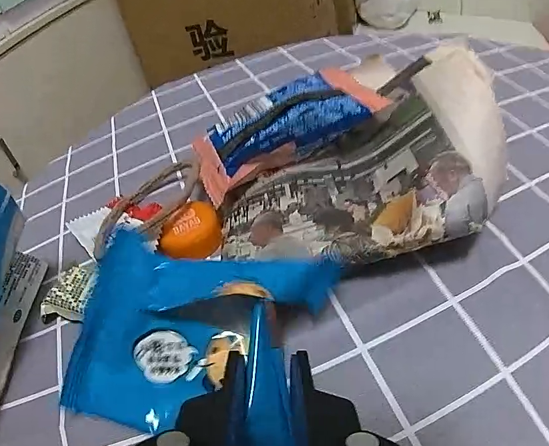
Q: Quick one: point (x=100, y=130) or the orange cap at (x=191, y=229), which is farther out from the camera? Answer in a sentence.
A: Between the orange cap at (x=191, y=229) and point (x=100, y=130), the one lying at greater depth is point (x=100, y=130).
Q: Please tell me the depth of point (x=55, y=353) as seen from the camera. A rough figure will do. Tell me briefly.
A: Point (x=55, y=353) lies at roughly 6 inches from the camera.
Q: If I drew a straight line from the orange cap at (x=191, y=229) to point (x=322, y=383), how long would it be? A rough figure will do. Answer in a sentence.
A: A string stretched from the orange cap at (x=191, y=229) to point (x=322, y=383) would measure 3 inches.
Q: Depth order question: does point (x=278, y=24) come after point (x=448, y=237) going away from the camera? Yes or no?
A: yes
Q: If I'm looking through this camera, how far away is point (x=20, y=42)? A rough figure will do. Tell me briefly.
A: The camera sees point (x=20, y=42) at a depth of 26 inches.
